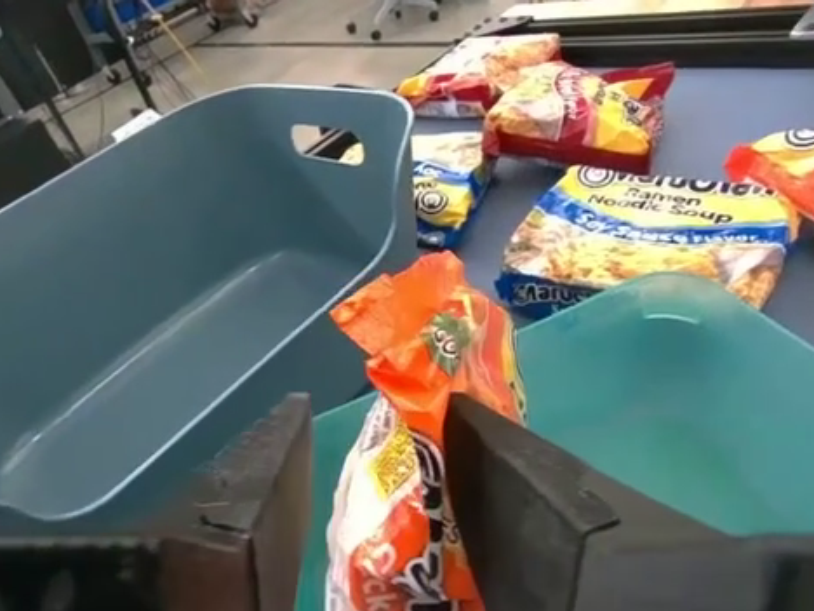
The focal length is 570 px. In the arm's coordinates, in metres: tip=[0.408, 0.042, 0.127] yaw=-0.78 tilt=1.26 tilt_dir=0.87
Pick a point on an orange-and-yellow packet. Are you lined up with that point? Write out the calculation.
Orange-and-yellow packet: at (432, 331)
Going straight down, the gripper lands at: (378, 416)
Offset right in the picture ~ 0.013 m
Offset up in the picture ~ 0.007 m
Picture right, in the arm's axes = (cos(yaw), sin(yaw)) = (cos(-0.78), sin(-0.78)) = (0.711, -0.703)
Picture up, in the arm's axes = (-sin(yaw), cos(yaw)) = (0.703, 0.711)
Move = offset right * picture right + offset up * picture up = 0.013 * (0.711, -0.703) + 0.007 * (0.703, 0.711) = (0.014, -0.004) m
New position = tip + move = (0.408, 0.042) + (0.014, -0.004) = (0.422, 0.038) m
Length of the move = sqrt(0.014**2 + (-0.004)**2) = 0.015 m
Lined up (within 0.02 m)? 0.015 < 0.02, so yes
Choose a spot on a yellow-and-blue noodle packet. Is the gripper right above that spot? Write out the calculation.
Yellow-and-blue noodle packet: at (618, 227)
Going straight down, the gripper lands at: (378, 416)
Offset right in the picture ~ 0.122 m
Offset up in the picture ~ 0.182 m
Picture right, in the arm's axes = (cos(yaw), sin(yaw)) = (cos(-0.78), sin(-0.78)) = (0.711, -0.703)
Picture up, in the arm's axes = (-sin(yaw), cos(yaw)) = (0.703, 0.711)
Move = offset right * picture right + offset up * picture up = 0.122 * (0.711, -0.703) + 0.182 * (0.703, 0.711) = (0.215, 0.044) m
New position = tip + move = (0.408, 0.042) + (0.215, 0.044) = (0.623, 0.086) m
Length of the move = sqrt(0.215**2 + 0.044**2) = 0.219 m
Lined up (within 0.02 m)? 0.219 >= 0.02, so no
